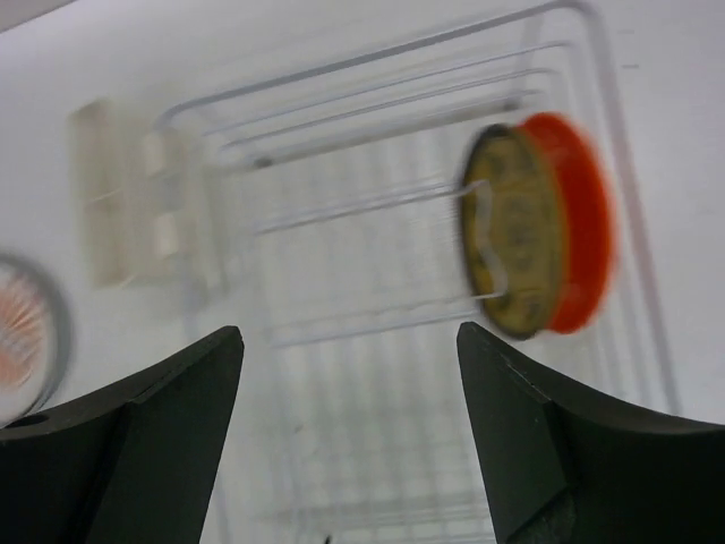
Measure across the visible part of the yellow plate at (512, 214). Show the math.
True span ≈ 14.1 cm
Opposite edges: (503, 125), (524, 338)
Apparent span = √((524 − 503)² + (338 − 125)²) = 214 px
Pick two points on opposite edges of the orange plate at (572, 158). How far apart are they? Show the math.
True span ≈ 12.4 cm
Opposite edges: (560, 116), (586, 322)
Apparent span = √((586 − 560)² + (322 − 116)²) = 208 px
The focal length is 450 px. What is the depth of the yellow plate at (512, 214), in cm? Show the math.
Depth = focal length × true span ÷ apparent span = 450 × 14.1 ÷ 214 = 29.6 cm
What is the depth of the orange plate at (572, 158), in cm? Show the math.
Depth = focal length × true span ÷ apparent span = 450 × 12.4 ÷ 208 = 26.8 cm
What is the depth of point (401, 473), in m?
0.40
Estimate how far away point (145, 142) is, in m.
0.31
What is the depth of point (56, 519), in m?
0.06
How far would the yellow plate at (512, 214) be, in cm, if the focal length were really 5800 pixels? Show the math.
Depth = focal length × true span ÷ apparent span = 5800 × 14.1 ÷ 214 = 382.1 cm
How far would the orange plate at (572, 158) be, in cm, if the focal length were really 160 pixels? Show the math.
Depth = focal length × true span ÷ apparent span = 160 × 12.4 ÷ 208 = 9.5 cm
